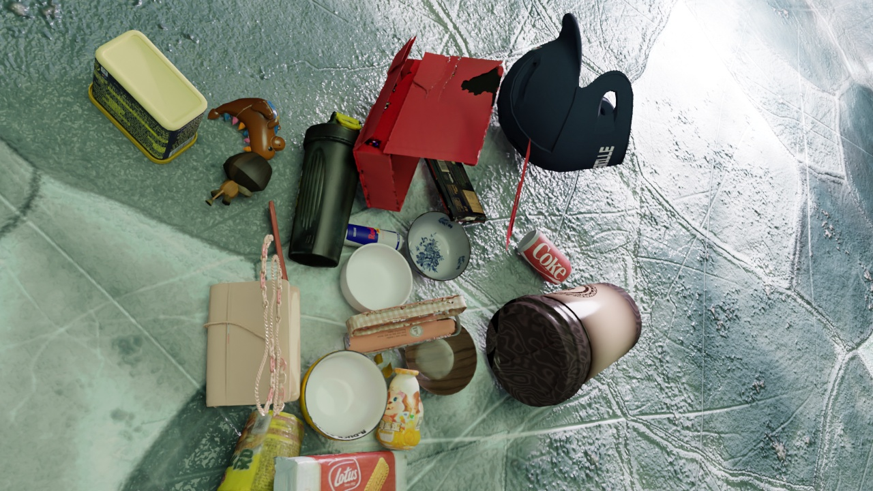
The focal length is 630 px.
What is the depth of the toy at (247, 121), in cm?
89.4
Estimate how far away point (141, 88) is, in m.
0.761
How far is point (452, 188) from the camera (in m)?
1.024
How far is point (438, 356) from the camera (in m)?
0.931
